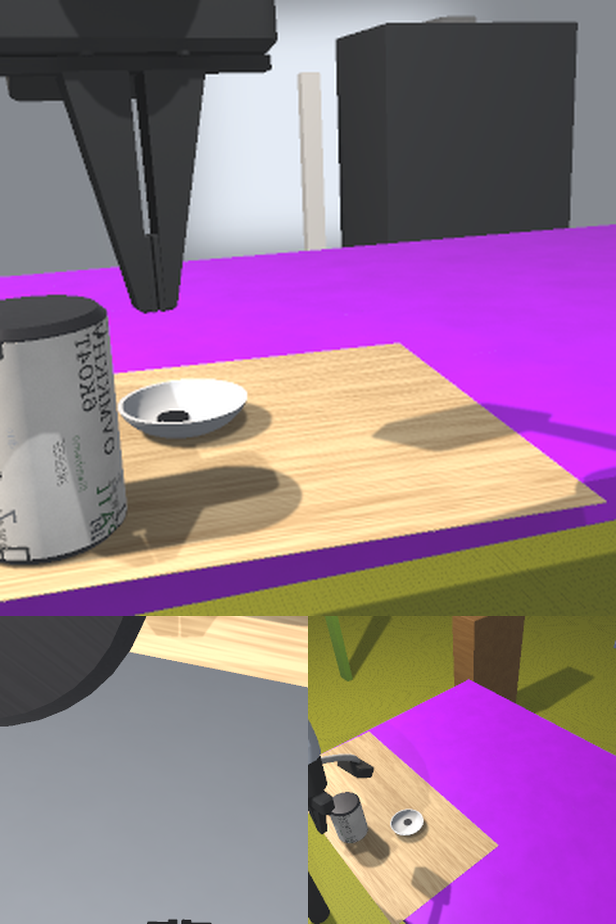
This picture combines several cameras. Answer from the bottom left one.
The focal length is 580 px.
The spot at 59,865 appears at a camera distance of 24 inches.
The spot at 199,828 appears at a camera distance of 27 inches.
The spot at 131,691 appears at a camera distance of 38 inches.
